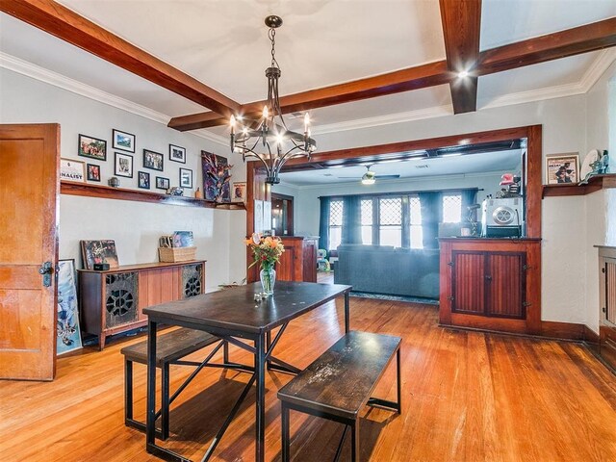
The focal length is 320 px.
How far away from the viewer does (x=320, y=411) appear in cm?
133

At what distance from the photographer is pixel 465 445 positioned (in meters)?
1.72

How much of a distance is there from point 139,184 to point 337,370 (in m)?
3.41

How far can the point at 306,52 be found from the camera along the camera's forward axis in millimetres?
2680

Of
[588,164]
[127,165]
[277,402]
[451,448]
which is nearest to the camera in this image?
[451,448]

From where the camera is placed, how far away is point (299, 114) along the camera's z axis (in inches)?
157

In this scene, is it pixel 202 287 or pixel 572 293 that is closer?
pixel 572 293

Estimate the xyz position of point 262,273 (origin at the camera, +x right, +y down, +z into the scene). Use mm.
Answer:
(-307, 288, 2129)

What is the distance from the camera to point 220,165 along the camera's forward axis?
16.7 ft

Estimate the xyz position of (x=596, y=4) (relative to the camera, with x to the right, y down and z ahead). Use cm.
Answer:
(194, -153, 213)

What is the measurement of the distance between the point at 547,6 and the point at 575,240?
93.7 inches

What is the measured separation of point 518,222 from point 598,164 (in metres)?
1.02

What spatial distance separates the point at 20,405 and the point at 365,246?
188 inches

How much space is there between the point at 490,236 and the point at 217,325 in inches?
139

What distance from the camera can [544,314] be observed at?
347 cm

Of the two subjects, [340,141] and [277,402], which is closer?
[277,402]

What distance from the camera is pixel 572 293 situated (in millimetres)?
3387

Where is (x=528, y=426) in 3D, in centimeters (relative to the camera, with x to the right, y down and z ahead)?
(131, 116, 188)

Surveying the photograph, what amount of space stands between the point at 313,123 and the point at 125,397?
151 inches

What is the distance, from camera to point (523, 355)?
296cm

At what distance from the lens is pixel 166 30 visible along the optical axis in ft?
7.93

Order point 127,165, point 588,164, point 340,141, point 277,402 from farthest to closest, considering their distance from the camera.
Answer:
point 340,141 > point 127,165 > point 588,164 > point 277,402

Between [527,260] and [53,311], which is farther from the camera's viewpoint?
[527,260]
